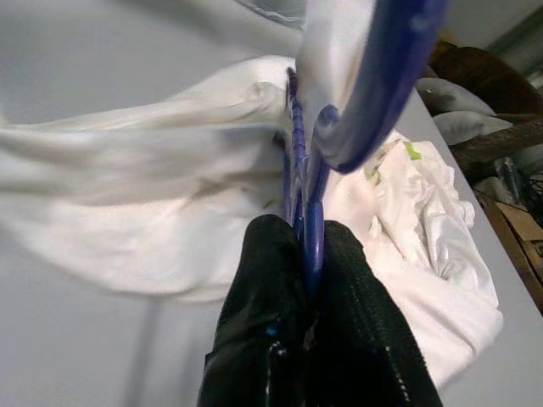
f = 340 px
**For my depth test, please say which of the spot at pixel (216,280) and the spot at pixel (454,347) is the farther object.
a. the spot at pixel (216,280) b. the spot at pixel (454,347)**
b.

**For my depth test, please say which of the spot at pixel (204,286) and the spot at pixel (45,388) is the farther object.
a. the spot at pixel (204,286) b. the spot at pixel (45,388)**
a.

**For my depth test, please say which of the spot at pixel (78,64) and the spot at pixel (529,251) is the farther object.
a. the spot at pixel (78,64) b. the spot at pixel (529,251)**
b.

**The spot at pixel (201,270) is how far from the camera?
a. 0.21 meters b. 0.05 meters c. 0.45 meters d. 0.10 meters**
a.

